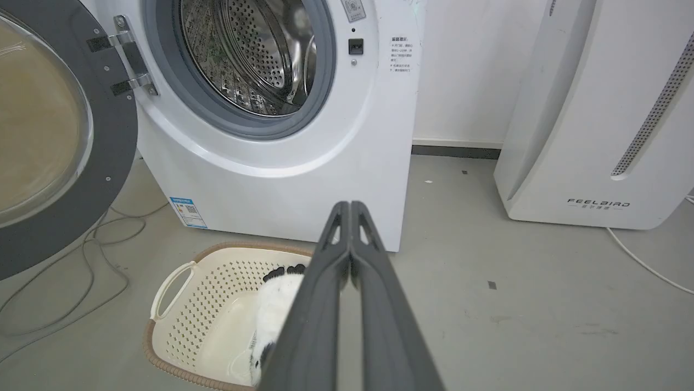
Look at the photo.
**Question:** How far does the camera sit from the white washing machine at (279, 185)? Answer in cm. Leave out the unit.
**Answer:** 59.0

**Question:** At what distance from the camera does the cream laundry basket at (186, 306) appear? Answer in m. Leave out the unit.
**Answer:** 0.497

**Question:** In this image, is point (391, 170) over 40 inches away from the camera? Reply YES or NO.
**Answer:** NO

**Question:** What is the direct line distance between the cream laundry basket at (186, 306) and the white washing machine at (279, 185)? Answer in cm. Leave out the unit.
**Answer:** 29.3

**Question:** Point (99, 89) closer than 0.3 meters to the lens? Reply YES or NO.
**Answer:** NO

